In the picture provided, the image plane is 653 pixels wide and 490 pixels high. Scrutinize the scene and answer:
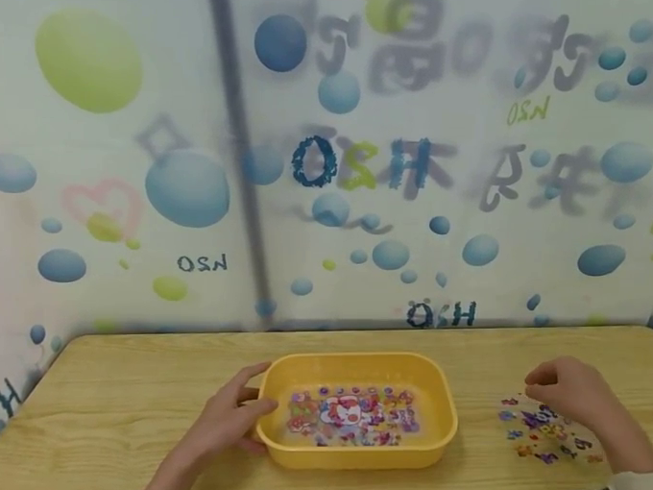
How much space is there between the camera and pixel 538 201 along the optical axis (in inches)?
26.98

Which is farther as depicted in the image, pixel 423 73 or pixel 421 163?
pixel 421 163

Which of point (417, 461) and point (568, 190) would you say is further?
point (568, 190)

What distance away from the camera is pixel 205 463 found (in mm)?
477

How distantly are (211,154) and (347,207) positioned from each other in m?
0.214

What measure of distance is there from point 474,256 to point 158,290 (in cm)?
51.1

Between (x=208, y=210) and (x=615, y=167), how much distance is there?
58.1 cm

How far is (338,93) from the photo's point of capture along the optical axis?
0.606 metres

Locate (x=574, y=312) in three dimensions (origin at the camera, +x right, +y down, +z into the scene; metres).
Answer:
(0.411, 0.124, 0.765)

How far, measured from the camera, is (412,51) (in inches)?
22.37

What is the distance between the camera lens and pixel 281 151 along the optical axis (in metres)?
0.635

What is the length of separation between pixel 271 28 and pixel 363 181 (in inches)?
9.94

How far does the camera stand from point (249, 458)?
0.573 metres

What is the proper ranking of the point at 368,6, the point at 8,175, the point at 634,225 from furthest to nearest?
1. the point at 634,225
2. the point at 8,175
3. the point at 368,6

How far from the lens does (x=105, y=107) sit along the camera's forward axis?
587 millimetres

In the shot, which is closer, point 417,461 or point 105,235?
point 417,461

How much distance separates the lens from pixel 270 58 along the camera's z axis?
55.1 centimetres

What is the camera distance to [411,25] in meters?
0.551

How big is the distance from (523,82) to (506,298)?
378 mm

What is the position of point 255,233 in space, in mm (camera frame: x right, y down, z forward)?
(-108, -20, 693)

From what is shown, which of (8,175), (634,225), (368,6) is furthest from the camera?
(634,225)

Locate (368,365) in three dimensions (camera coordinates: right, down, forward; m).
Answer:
(0.063, 0.199, 0.681)

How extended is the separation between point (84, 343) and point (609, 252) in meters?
0.862
